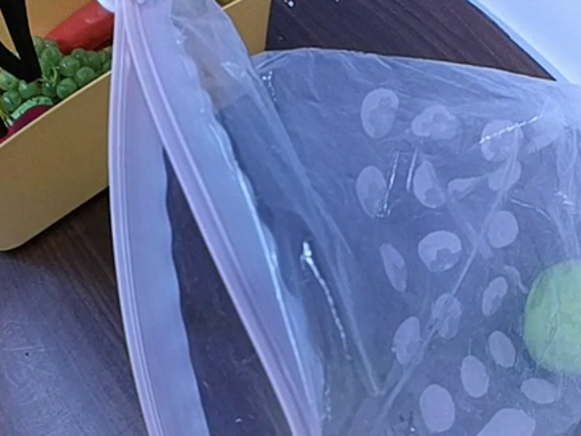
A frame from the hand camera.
Less than 30 in from the camera: is that where pixel 332,146 is?
yes
Less than 20 in from the camera: is that where pixel 459,155 is?
yes
Less than 7 in from the camera: is that where pixel 572,394 is?
no
Less than 6.2 in from the camera: is that where pixel 475,142 is?
no
Less than 5 in from the camera: is that where pixel 1,53 is?
no
Less than 6.2 in from the camera: is that where pixel 406,203 is?
no
